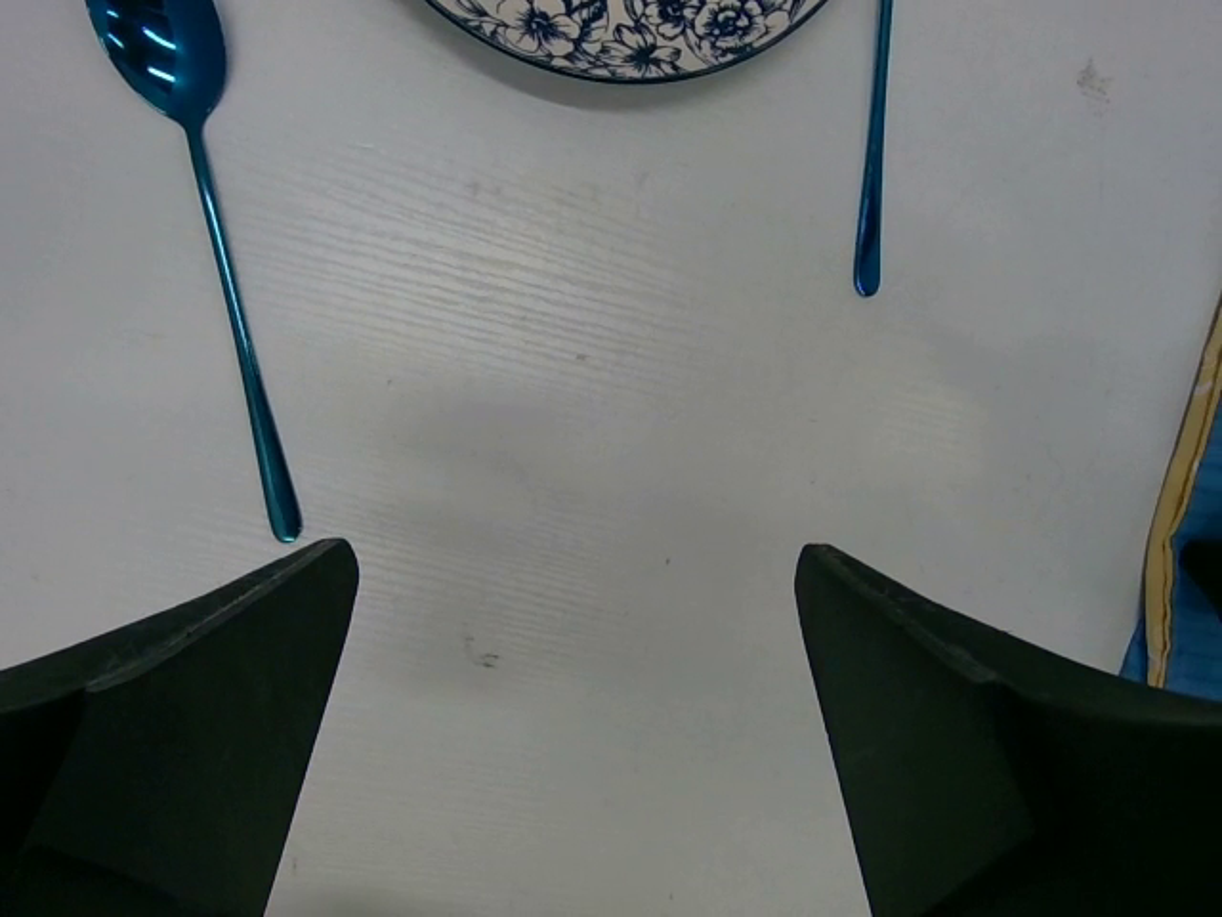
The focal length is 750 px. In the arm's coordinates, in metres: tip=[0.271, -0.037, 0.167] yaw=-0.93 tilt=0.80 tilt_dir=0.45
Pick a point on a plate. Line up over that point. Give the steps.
Plate: pixel (592, 39)
Where the gripper would land: (516, 472)
Offset right in the picture ≈ 0.027 m
Offset up in the picture ≈ 0.160 m
Picture right, in the arm's axes = (cos(yaw), sin(yaw)) = (cos(-0.93), sin(-0.93)) = (0.598, -0.802)
Picture up, in the arm's axes = (-sin(yaw), cos(yaw)) = (0.802, 0.598)
Move = offset right × picture right + offset up × picture up = 0.027 × (0.598, -0.802) + 0.160 × (0.802, 0.598) = (0.144, 0.074) m
New position = tip + move = (0.271, -0.037) + (0.144, 0.074) = (0.415, 0.037) m
Distance to move = √(0.144² + 0.074²) = 0.162 m
Lined up before moving (within 0.02 m)? 0.162 ≥ 0.02, so no
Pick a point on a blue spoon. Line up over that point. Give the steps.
Blue spoon: pixel (163, 42)
Where the gripper would land: (516, 472)
Offset right in the picture ≈ -0.115 m
Offset up in the picture ≈ 0.145 m
Picture right, in the arm's axes = (cos(yaw), sin(yaw)) = (cos(-0.93), sin(-0.93)) = (0.598, -0.802)
Picture up, in the arm's axes = (-sin(yaw), cos(yaw)) = (0.802, 0.598)
Move = offset right × picture right + offset up × picture up = -0.115 × (0.598, -0.802) + 0.145 × (0.802, 0.598) = (0.048, 0.179) m
New position = tip + move = (0.271, -0.037) + (0.048, 0.179) = (0.319, 0.142) m
Distance to move = √(0.048² + 0.179²) = 0.185 m
Lined up before moving (within 0.02 m)? 0.185 ≥ 0.02, so no
